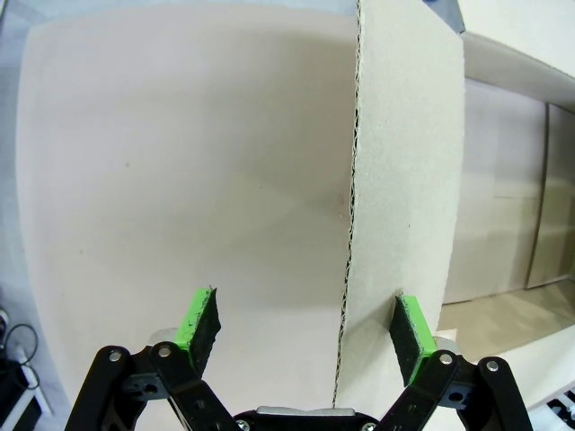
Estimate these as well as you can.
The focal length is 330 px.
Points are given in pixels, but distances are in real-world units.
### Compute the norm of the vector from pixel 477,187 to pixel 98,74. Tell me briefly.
Straight-line distance, pixel 477,187 to pixel 98,74: 15.2 inches.

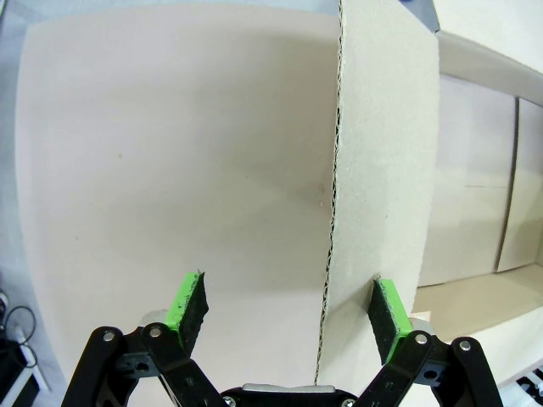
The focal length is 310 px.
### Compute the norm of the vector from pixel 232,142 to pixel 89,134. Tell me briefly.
Straight-line distance, pixel 232,142 to pixel 89,134: 5.4 inches.

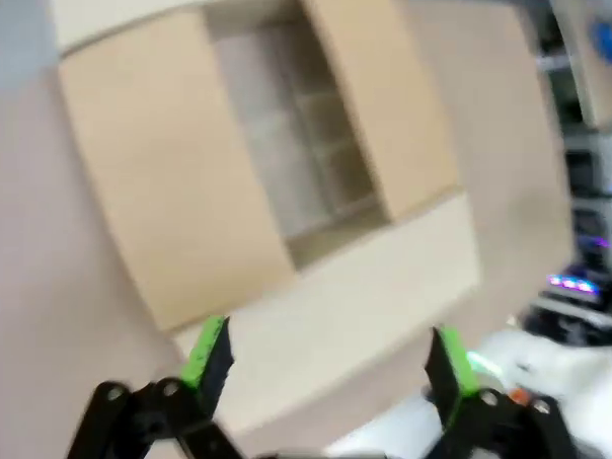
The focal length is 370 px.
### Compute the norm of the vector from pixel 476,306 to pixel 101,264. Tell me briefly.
Straight-line distance, pixel 476,306 to pixel 101,264: 22.6 inches.

